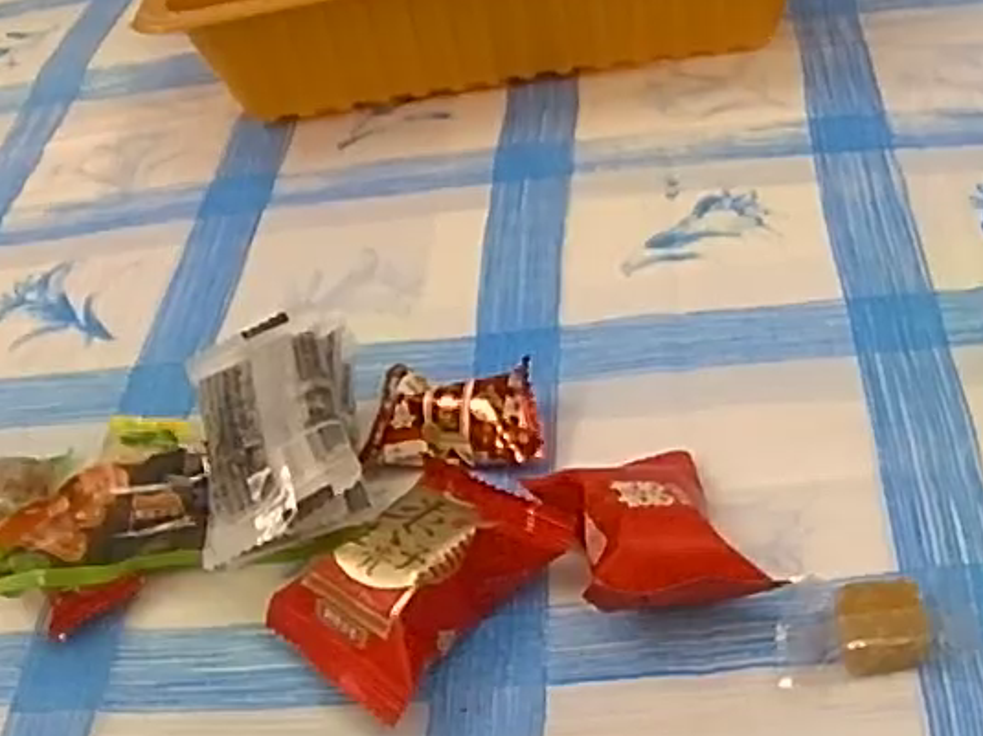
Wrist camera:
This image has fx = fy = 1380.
* **the crinkled red foil snack packet at (x=460, y=544) distance from viewpoint:** 13 inches
